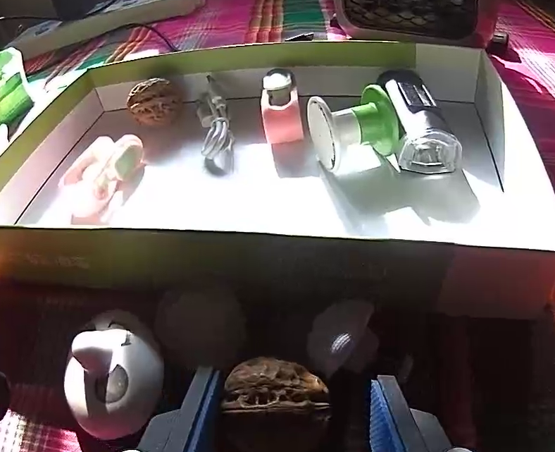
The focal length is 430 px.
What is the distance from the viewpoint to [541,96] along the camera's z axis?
229 mm

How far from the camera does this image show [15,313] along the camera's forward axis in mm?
161

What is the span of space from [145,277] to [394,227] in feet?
0.310

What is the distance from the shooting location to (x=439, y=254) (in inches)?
4.40

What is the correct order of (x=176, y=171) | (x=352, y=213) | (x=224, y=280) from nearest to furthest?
(x=224, y=280)
(x=352, y=213)
(x=176, y=171)

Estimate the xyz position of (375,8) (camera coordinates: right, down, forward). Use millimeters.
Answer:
(64, -148, 261)

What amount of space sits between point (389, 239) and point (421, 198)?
0.069 meters

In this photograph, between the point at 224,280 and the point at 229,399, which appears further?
the point at 224,280

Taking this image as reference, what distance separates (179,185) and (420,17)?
19.0 cm

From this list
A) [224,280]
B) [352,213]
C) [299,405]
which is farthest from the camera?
[352,213]

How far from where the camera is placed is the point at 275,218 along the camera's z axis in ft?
0.576

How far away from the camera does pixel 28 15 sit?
56.8 centimetres

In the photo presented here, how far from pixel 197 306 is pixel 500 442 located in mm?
100

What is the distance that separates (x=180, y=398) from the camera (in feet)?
0.409

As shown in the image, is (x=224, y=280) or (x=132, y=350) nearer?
(x=132, y=350)

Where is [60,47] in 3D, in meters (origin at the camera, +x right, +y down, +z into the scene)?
(-0.256, -0.217, 0.438)

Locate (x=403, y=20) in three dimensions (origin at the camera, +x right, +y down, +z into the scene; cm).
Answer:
(8.2, -13.8, 25.8)

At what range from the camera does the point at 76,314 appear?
0.512 feet

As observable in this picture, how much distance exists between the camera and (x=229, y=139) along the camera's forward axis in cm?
21.3

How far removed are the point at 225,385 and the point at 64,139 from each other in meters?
0.192

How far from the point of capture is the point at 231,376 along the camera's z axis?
0.112 m

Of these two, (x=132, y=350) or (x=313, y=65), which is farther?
(x=313, y=65)
